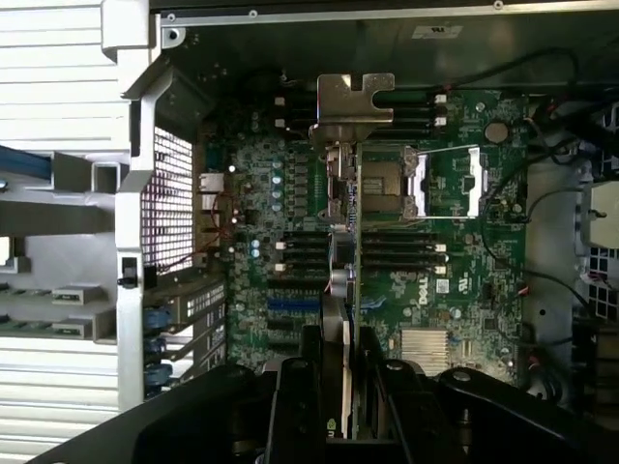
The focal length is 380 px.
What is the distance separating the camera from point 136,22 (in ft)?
0.740

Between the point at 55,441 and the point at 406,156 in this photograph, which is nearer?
the point at 406,156

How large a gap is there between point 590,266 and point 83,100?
1.784 feet

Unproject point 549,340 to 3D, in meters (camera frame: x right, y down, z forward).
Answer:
(0.232, 0.101, 0.363)

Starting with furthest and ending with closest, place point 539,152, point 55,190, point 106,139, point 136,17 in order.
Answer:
point 106,139, point 55,190, point 539,152, point 136,17

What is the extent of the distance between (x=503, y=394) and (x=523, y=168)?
31.0cm

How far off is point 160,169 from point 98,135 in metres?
0.192

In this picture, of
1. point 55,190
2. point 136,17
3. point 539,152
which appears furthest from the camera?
point 55,190

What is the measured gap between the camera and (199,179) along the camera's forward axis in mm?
349

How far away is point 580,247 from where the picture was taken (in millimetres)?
358

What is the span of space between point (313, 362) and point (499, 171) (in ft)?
1.014

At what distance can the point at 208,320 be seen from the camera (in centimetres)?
33.2

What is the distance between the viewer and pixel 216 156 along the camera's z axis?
372 mm

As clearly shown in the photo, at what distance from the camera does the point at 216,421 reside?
92 millimetres

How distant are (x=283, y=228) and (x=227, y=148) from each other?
97mm

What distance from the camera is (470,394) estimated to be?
0.311 ft

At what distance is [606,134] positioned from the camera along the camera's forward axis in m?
0.322

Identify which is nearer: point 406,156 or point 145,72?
point 145,72

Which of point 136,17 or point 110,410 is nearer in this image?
point 136,17

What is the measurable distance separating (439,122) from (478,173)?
6.3 cm

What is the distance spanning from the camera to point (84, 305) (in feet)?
1.343

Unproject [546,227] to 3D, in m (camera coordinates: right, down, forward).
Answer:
(0.228, -0.008, 0.361)

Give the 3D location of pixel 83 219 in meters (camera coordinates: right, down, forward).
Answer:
(-0.234, -0.017, 0.393)
